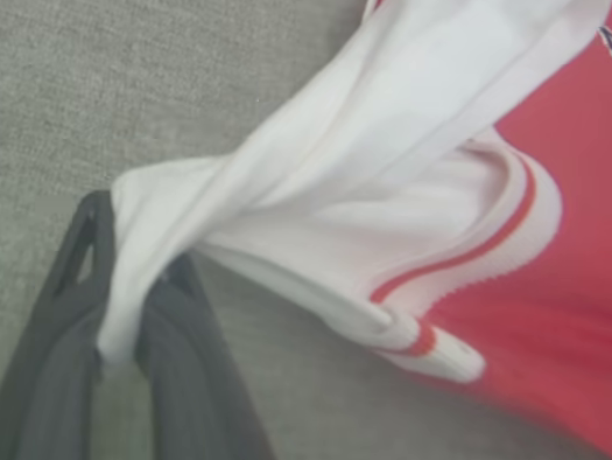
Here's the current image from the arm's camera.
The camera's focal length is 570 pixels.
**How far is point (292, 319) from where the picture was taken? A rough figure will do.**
14 cm

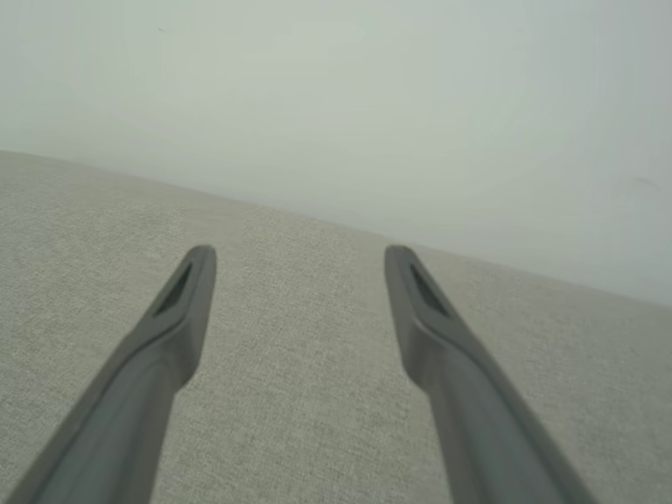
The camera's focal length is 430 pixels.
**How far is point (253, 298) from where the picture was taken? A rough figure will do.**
34 cm

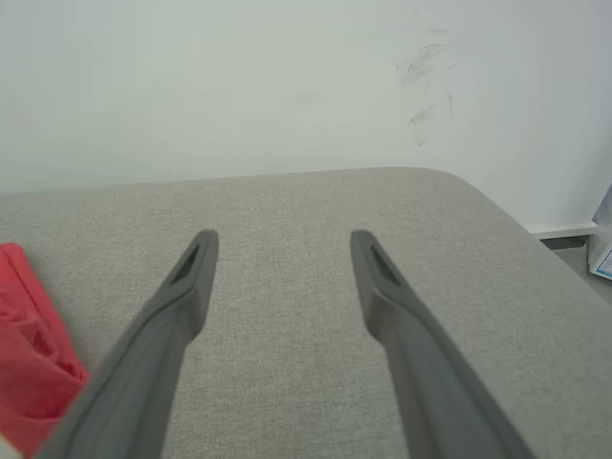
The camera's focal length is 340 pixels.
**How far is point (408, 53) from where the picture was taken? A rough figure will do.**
56 cm

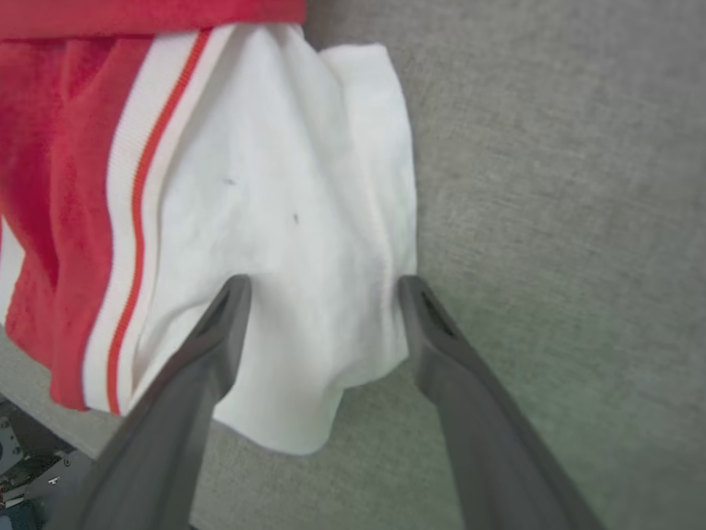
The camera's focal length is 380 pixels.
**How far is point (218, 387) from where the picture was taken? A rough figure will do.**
8 cm

